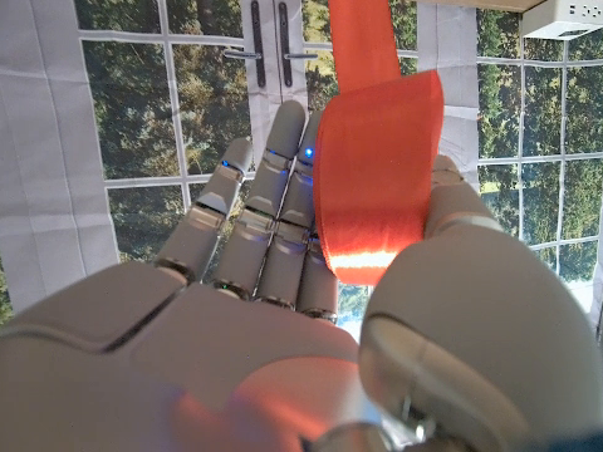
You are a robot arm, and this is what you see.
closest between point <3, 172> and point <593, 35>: point <3, 172>
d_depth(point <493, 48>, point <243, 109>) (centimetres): 11.0
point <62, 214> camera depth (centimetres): 45.2
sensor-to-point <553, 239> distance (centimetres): 67.3
